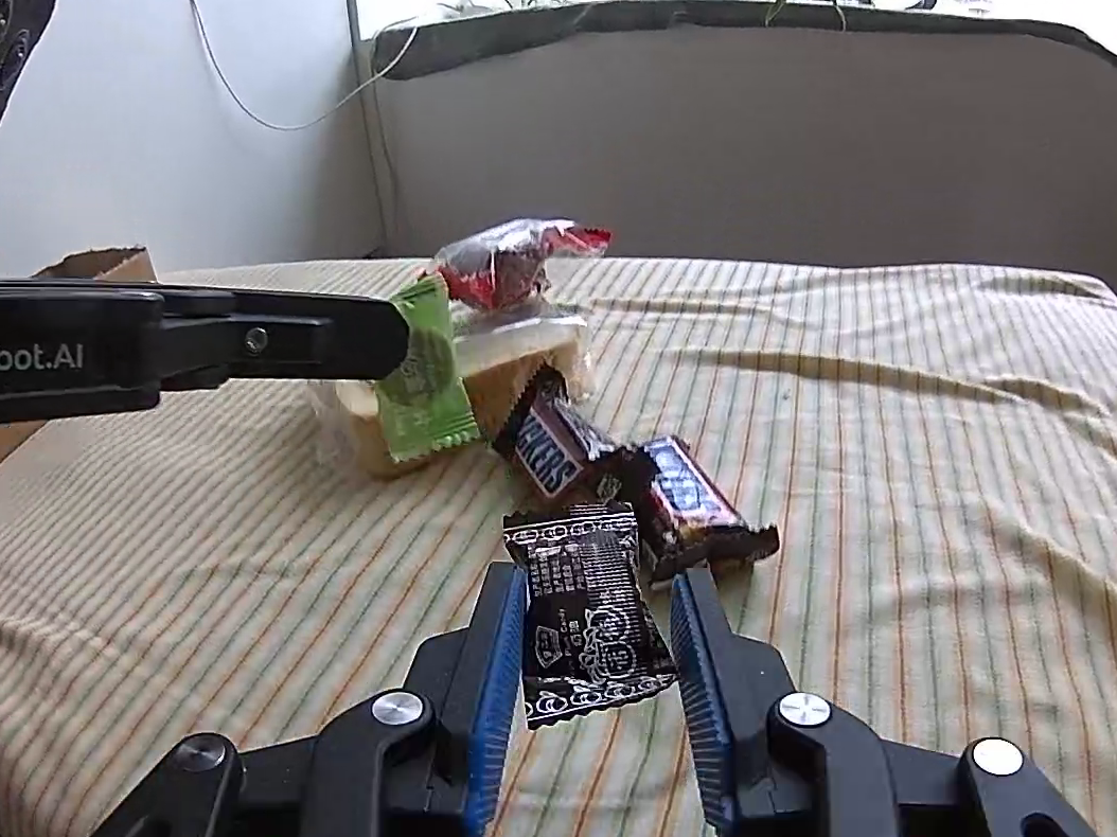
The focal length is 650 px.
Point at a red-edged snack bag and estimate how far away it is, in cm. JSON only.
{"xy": [490, 268], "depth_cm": 25.5}
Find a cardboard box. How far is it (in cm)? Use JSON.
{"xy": [89, 264], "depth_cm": 40.7}
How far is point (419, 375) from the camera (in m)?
0.160
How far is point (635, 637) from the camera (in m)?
0.115
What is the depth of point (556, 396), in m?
0.236
